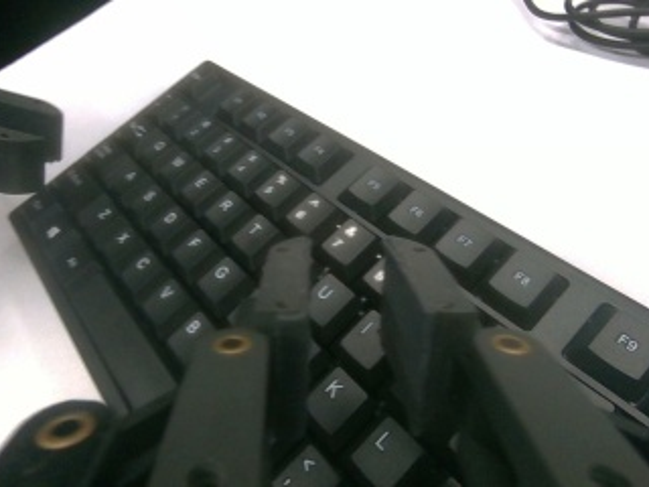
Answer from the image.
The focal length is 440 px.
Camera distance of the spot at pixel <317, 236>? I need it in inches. 6.0 in.
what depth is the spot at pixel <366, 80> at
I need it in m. 0.225 m.
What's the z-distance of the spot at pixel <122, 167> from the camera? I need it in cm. 19.7 cm.
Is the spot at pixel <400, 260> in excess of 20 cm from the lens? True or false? False.
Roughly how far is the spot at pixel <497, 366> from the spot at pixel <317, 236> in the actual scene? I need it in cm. 9.3 cm.
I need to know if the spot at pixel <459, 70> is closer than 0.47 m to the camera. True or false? True.
